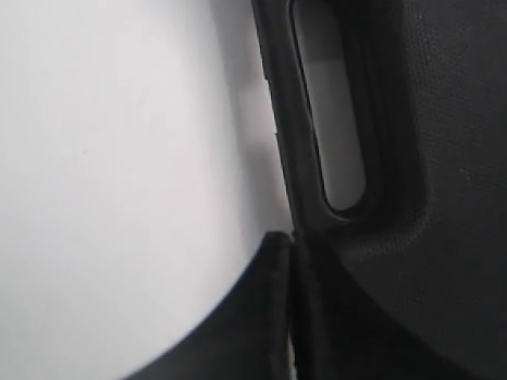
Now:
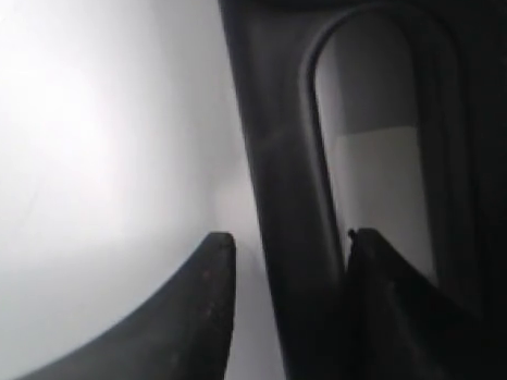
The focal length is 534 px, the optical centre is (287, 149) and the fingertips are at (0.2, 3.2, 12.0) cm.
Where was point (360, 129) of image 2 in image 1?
[316, 59]
